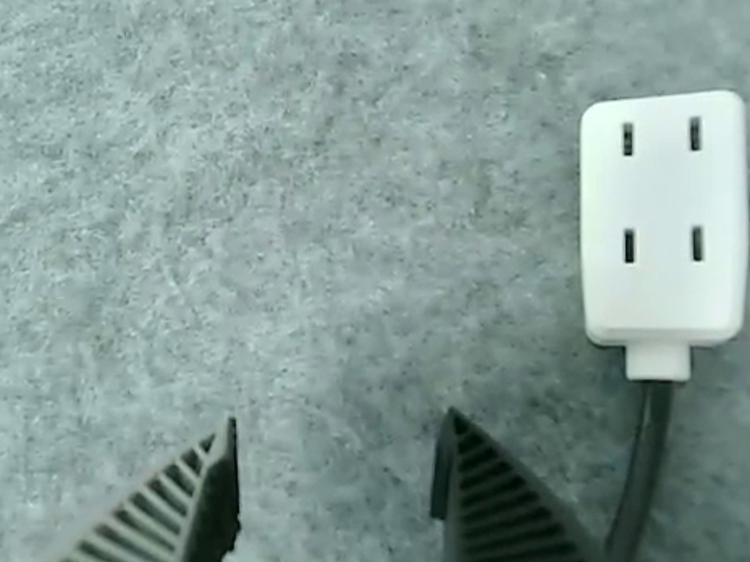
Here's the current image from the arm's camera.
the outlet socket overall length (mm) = 55
